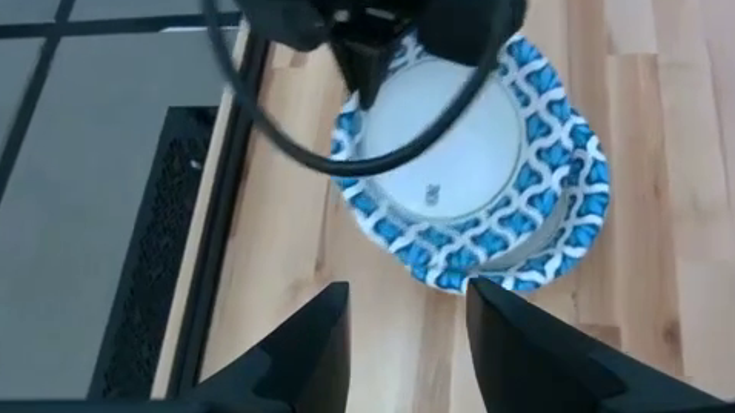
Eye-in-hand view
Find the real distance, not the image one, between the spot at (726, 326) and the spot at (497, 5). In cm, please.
Measured point to point, the spot at (726, 326) and the spot at (497, 5) are 31.6 centimeters apart.

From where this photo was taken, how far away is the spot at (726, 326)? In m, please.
The camera is separated from the spot at (726, 326) by 0.383 meters.

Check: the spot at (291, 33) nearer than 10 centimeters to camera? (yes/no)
No.

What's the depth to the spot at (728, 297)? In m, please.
The spot at (728, 297) has a depth from the camera of 0.390 meters.

